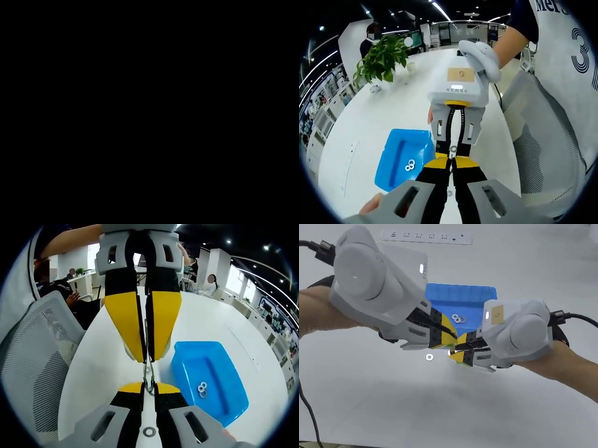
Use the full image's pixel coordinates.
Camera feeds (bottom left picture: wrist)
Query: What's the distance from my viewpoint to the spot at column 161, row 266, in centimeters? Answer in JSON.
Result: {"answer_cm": 6.0}
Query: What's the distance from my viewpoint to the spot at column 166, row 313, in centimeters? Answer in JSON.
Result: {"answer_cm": 6.1}
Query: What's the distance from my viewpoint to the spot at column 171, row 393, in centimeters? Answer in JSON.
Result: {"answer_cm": 8.0}
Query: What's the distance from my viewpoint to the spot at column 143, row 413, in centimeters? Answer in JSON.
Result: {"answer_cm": 12.4}
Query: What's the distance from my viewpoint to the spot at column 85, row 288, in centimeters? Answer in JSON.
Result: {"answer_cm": 237.3}
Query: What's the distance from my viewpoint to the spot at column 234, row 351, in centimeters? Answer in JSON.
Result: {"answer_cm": 25.0}
